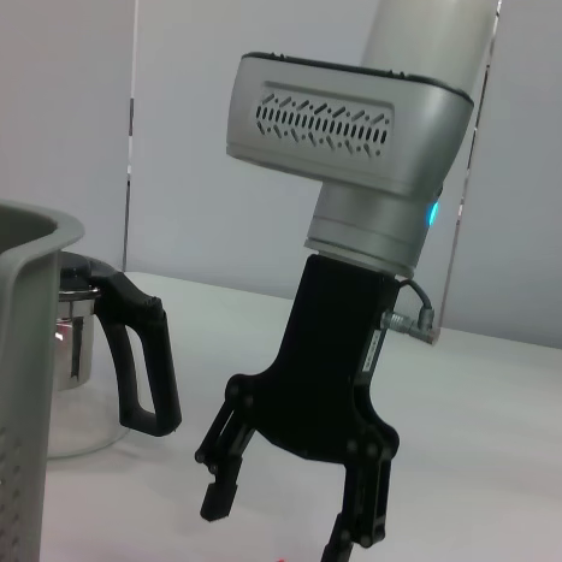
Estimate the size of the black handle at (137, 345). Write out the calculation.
Actual size ≈ 11.0 cm
Endpoints: (121, 273), (158, 436)
Size in the image = √((158 - 121)² + (436 - 273)²) = 167 px
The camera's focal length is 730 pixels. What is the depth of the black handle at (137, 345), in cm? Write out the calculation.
Depth = focal length · actual size / size in the image = 730 · 11.0 / 167 = 48.1 cm
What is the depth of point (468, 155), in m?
0.799
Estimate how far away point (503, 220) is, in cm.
81.2
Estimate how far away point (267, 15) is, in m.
0.790
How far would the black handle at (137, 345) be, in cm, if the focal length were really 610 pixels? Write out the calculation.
Depth = focal length · actual size / size in the image = 610 · 11.0 / 167 = 40.2 cm
